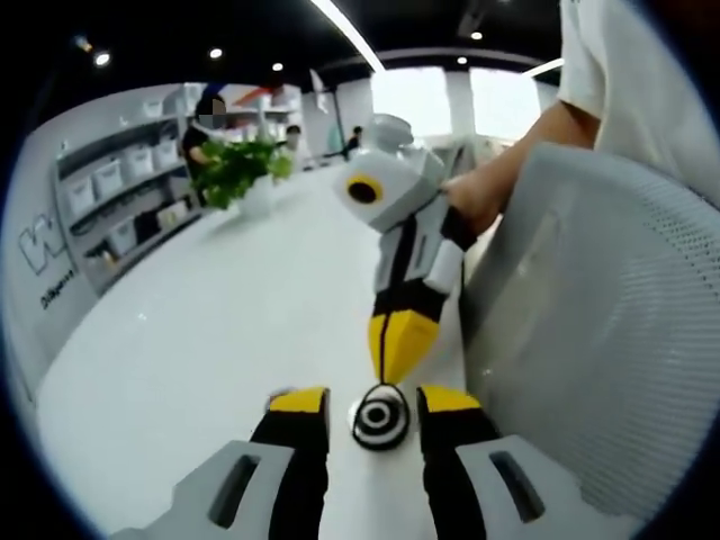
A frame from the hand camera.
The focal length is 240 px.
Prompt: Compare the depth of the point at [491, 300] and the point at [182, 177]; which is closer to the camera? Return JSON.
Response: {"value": "point at [491, 300]"}

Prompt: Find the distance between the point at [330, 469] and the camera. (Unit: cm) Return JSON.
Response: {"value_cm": 12.9}

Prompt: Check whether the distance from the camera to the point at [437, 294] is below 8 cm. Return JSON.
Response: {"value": false}

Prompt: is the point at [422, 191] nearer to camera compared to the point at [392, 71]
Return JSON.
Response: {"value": true}

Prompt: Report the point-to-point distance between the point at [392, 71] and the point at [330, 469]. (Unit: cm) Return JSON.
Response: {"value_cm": 569.1}

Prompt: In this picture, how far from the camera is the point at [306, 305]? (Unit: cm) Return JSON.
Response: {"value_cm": 29.6}

